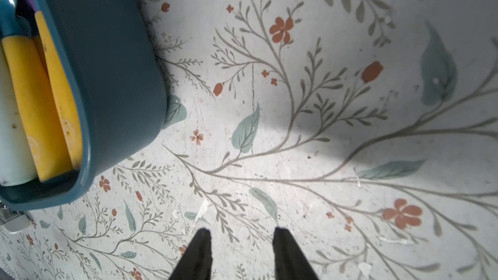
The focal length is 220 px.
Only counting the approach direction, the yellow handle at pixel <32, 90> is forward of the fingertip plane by 0.083 m.
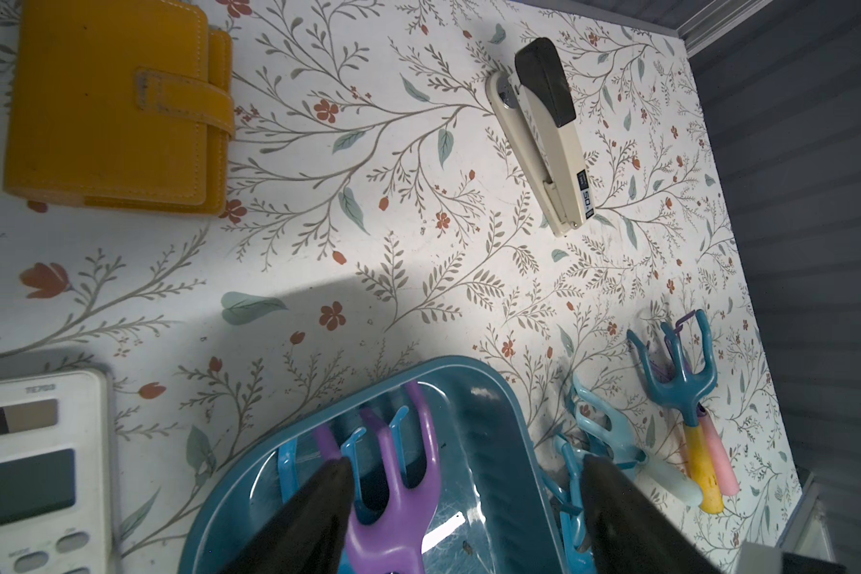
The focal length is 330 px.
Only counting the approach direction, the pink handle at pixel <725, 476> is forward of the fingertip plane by 0.175 m.
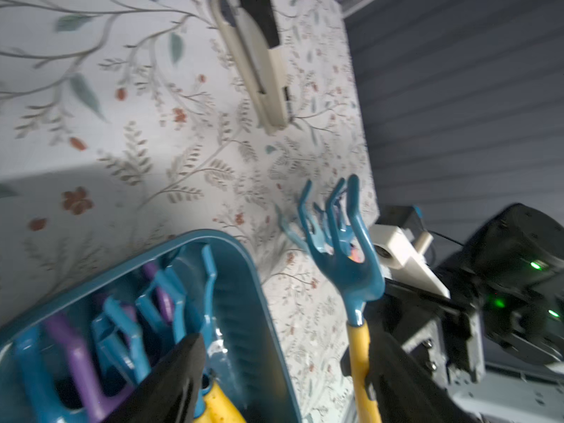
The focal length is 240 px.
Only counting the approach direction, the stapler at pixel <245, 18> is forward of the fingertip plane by 0.243 m.
